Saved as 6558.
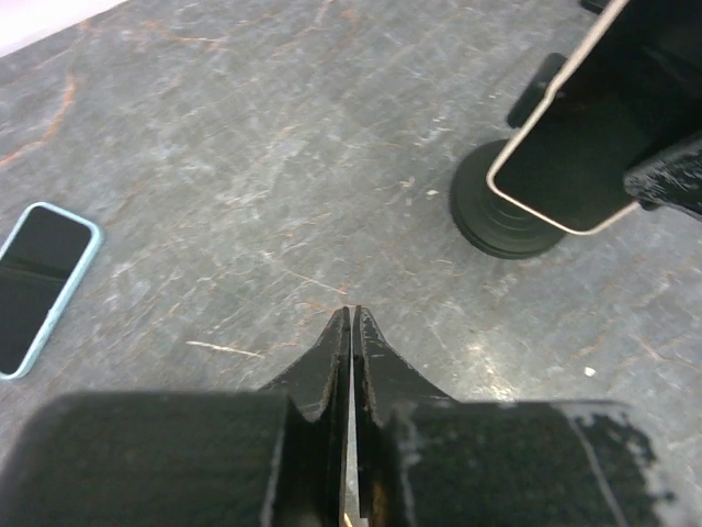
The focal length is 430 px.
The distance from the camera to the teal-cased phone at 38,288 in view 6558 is 0.380 meters.
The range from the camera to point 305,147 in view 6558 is 0.412 meters.
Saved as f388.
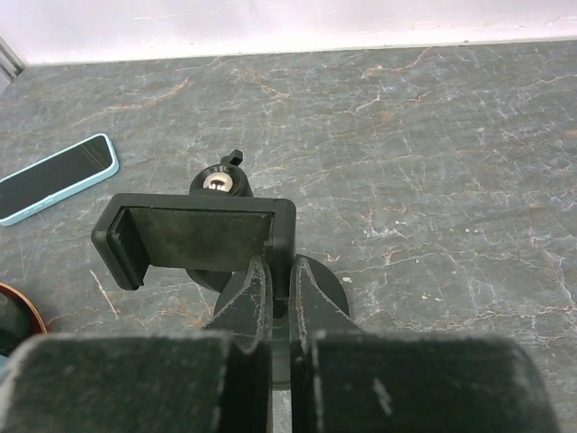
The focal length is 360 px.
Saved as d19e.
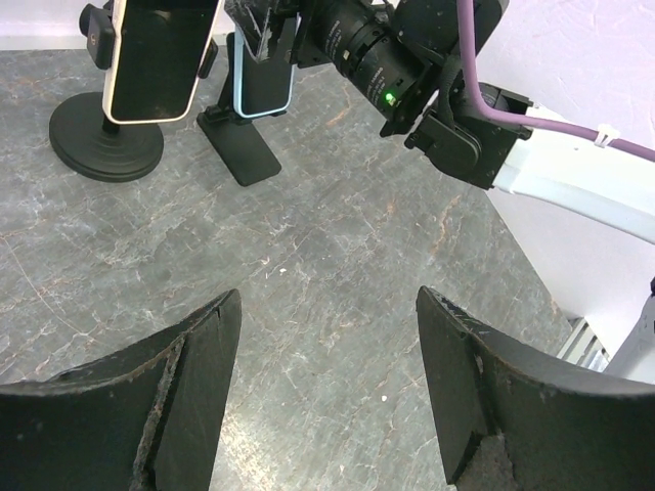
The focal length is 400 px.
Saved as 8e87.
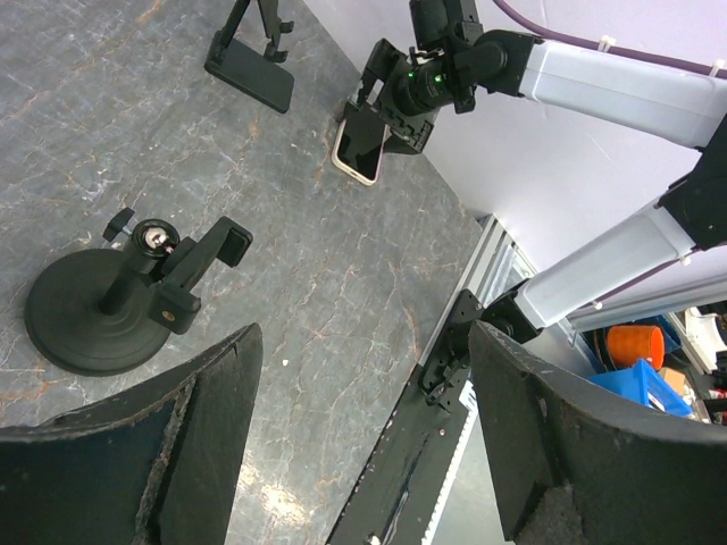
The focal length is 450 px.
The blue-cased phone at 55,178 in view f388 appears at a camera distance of 0.435 meters.
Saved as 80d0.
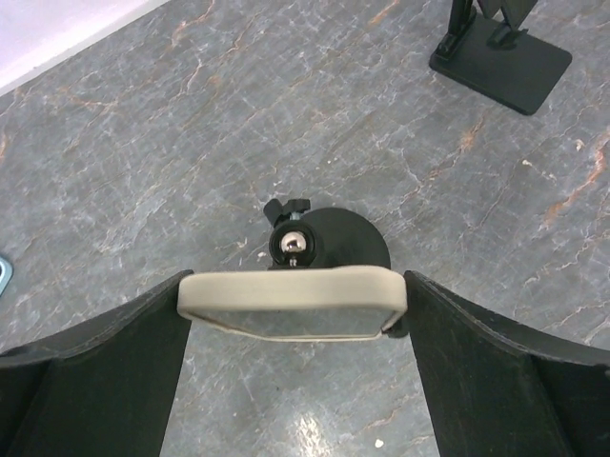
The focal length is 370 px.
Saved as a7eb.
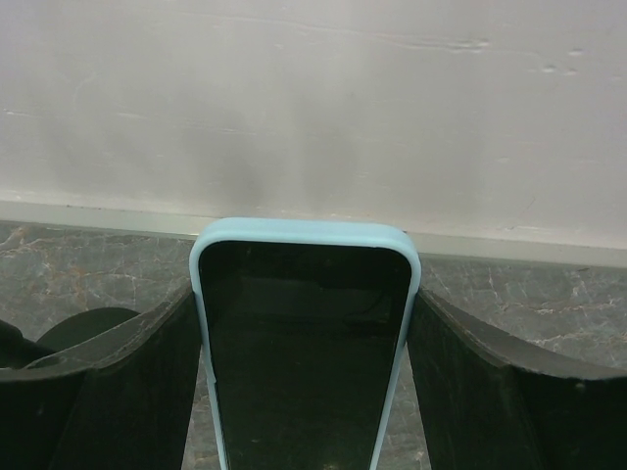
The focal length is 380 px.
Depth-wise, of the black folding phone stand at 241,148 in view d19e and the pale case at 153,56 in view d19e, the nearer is the pale case.
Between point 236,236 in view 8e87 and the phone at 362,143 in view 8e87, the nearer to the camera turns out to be point 236,236 in view 8e87.
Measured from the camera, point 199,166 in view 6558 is 0.413 meters away.
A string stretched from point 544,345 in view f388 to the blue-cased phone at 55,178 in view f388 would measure 0.519 meters.
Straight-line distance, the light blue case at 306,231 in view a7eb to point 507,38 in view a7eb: 0.182 meters.
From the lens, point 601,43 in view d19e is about 0.629 meters away.
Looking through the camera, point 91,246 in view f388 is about 0.381 meters away.
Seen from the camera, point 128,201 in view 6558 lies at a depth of 0.407 meters.
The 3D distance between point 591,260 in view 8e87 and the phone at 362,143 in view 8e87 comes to 0.343 meters.
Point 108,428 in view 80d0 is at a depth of 0.083 meters.
